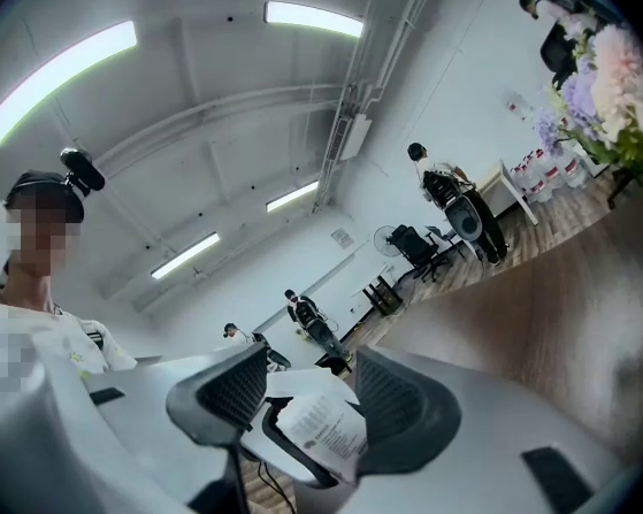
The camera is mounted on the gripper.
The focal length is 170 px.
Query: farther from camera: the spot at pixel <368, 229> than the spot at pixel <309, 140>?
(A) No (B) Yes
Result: B
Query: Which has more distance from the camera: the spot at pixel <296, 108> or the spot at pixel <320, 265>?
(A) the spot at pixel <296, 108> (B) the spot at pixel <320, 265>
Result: B
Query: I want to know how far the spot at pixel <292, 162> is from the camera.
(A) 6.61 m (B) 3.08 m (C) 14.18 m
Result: B
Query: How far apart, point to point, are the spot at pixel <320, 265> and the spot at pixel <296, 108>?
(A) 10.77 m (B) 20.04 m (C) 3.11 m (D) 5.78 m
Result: C
